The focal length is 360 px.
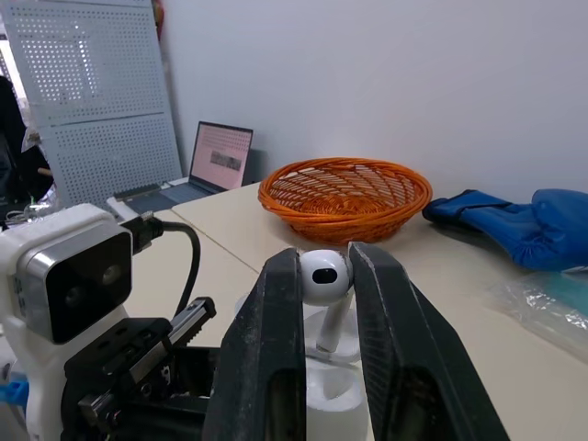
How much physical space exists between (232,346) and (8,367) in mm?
166

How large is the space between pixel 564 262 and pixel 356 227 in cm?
26.2

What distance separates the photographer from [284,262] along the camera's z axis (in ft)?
0.280

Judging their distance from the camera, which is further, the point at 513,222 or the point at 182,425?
the point at 513,222

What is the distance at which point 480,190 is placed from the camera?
625 mm

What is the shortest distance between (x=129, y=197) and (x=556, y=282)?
1138mm

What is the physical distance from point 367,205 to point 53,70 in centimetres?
115.3

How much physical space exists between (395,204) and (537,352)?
35.2cm

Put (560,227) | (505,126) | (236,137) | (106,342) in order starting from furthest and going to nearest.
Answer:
(236,137) > (505,126) > (560,227) > (106,342)

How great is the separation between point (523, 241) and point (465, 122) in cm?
25.4

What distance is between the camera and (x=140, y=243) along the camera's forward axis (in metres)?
0.181

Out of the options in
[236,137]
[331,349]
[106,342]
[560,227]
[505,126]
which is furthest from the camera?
[236,137]

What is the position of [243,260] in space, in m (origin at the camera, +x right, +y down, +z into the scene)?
(-0.078, 0.059, 0.535)

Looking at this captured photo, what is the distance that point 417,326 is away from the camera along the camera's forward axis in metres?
0.065

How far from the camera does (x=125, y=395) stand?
144mm

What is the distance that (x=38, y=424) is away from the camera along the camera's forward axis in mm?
138

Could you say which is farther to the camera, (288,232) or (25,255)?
(288,232)

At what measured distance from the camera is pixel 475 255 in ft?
1.791

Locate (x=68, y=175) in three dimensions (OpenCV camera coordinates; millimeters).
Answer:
(-822, -166, 1286)

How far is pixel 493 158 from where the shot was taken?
599 millimetres

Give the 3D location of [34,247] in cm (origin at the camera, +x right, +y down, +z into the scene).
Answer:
(-9.7, 1.0, 13.1)

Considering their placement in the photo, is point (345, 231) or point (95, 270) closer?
point (95, 270)

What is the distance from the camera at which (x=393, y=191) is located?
0.683m
